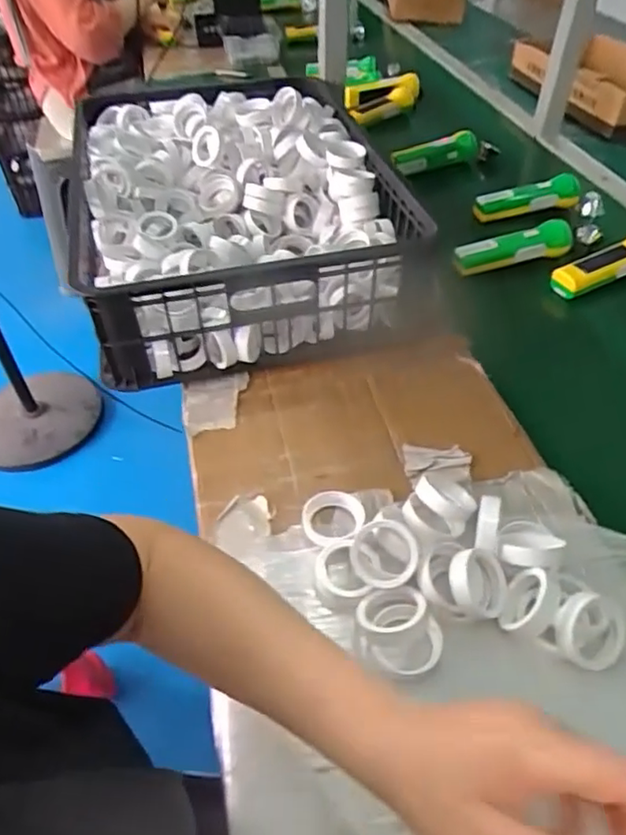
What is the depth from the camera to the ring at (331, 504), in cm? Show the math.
Opposite edges: (301, 518), (365, 518)
True size across the view ≈ 5.8 cm
Size in pixels = 365 - 301 = 64 px
Focal length ≈ 600 px
Distance from the camera = focal length · true size / size in pixels = 600 · 5.8 / 64 = 54.4 cm
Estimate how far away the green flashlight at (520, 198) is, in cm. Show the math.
Opposite edges: (473, 216), (580, 187)
True size across the view ≈ 17.6 cm
Size in pixels = √((580 - 473)² + (216 - 187)²) = 111 px
Distance from the camera = focal length · true size / size in pixels = 600 · 17.6 / 111 = 95.1 cm
